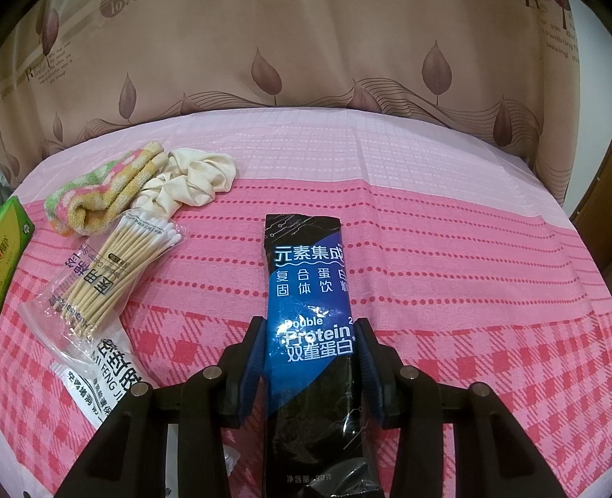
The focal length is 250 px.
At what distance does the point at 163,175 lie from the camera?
17.6cm

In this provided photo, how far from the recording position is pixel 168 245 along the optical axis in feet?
0.489

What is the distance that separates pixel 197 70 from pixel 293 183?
0.974 ft

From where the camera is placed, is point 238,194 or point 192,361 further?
point 238,194

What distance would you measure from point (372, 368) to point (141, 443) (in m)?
0.076

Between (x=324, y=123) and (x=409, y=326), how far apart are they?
0.893 ft

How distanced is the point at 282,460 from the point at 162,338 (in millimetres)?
89

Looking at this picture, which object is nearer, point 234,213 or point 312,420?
point 312,420

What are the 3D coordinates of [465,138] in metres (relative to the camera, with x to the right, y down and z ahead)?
(0.257, -0.184, 0.323)

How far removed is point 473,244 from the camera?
16.8cm

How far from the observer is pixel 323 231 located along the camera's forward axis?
14.7cm

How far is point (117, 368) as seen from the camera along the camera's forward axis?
88 millimetres

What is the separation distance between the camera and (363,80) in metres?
0.306

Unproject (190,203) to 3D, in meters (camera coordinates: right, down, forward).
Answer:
(-0.090, -0.036, 0.179)

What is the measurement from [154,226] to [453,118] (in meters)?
0.442

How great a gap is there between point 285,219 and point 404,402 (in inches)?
4.75

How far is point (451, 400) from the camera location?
0.196ft

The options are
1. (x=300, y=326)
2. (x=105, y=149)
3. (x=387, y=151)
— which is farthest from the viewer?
(x=105, y=149)

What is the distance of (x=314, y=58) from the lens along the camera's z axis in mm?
280

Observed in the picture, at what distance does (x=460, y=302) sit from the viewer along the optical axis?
0.134m

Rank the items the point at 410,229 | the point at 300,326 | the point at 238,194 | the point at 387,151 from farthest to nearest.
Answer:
the point at 387,151 → the point at 238,194 → the point at 410,229 → the point at 300,326

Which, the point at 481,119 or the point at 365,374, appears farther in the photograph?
the point at 481,119

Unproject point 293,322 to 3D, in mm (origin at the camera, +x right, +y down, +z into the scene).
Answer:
(-5, 31, 105)
